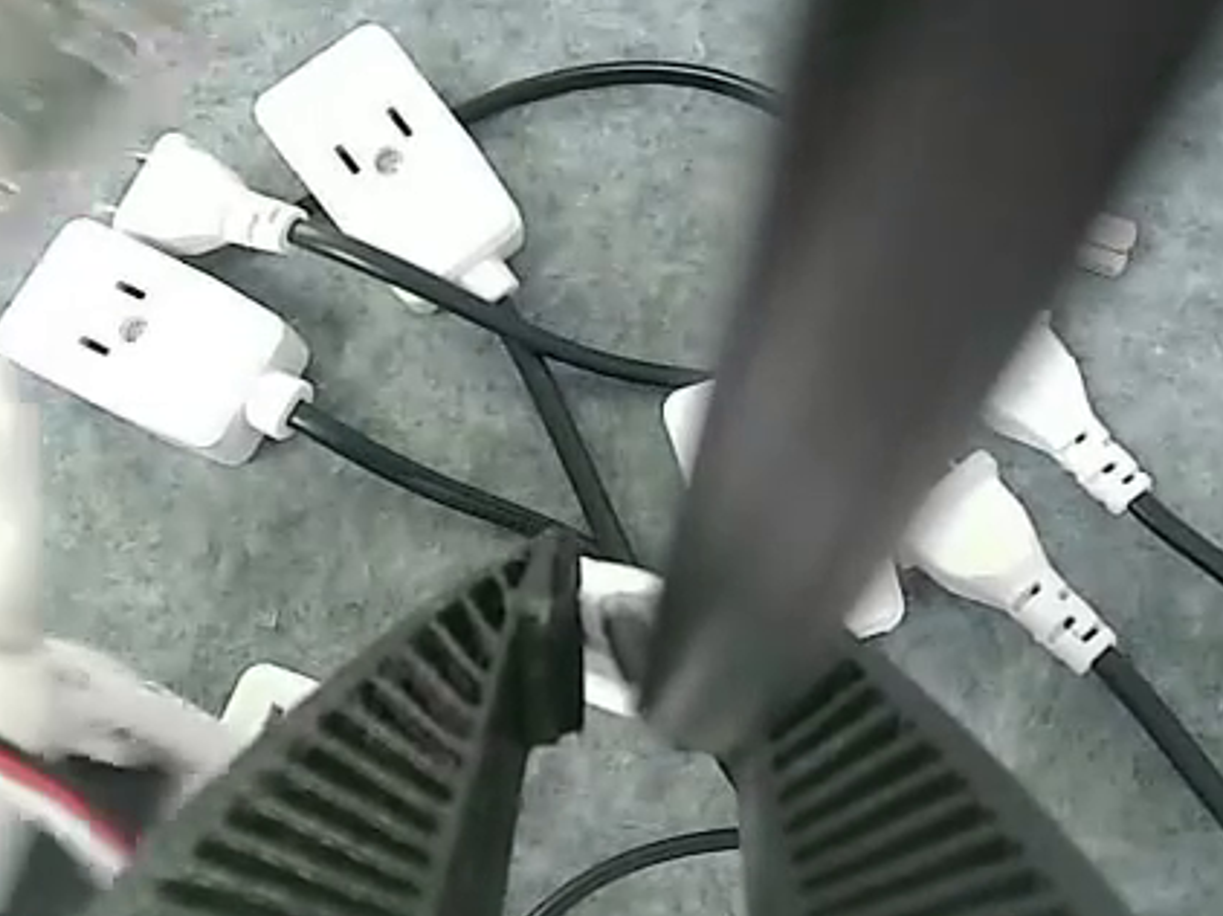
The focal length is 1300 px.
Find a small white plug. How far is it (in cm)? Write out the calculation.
Location: (186, 204)
Edge pixels: (186, 254), (232, 171)
Size in the image = sqrt((232 - 186)^2 + (254 - 171)^2) = 95 px
Real size ≈ 1.8 cm
Depth = focal length * real size / size in the image = 1300 * 1.8 / 95 = 24.6 cm
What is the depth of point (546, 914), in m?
0.218
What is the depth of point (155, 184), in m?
0.252
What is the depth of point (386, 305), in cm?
26.0
